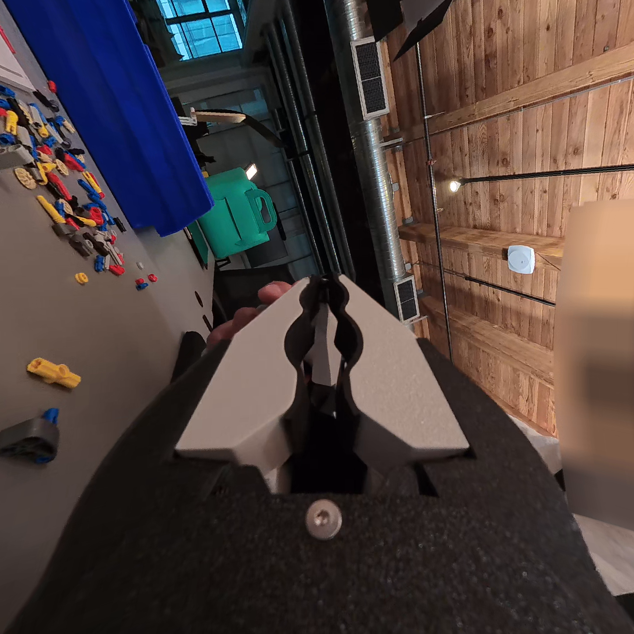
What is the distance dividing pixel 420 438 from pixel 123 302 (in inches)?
11.40

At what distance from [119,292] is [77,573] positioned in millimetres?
273

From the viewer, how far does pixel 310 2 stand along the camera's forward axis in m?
4.182

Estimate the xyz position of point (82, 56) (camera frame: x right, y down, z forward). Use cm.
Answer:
(-23.7, -26.7, 31.0)

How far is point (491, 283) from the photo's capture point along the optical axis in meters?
3.567

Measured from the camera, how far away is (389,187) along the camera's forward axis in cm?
372.3

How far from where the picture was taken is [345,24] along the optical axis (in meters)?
2.966

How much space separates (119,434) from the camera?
0.195 metres

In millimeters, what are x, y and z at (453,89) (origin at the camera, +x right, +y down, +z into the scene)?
(1453, -2386, 3010)

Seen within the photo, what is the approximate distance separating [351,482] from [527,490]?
0.498 feet

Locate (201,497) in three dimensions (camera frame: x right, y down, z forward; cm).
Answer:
(-2.1, 3.4, 5.7)

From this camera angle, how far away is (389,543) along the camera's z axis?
0.154ft

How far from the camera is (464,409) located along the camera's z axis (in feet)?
0.238

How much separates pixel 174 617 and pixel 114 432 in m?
0.186

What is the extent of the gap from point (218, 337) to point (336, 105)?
548.9 centimetres

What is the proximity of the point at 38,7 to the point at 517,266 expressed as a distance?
3.094 m

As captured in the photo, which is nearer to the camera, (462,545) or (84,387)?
(462,545)

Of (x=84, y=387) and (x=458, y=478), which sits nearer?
(x=458, y=478)

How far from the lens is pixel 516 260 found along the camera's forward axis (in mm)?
2573

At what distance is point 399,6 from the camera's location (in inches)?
26.06

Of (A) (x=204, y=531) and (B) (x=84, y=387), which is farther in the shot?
(B) (x=84, y=387)
